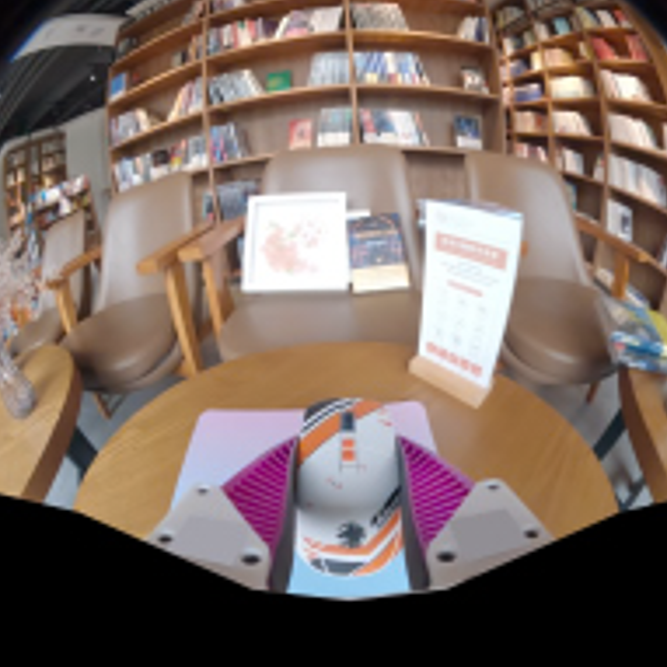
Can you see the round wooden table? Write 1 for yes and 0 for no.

1

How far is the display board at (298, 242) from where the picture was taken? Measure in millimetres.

823 millimetres

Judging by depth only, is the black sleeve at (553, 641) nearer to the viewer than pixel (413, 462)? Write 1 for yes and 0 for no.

Not found

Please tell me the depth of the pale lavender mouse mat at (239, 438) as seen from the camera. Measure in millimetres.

311 millimetres

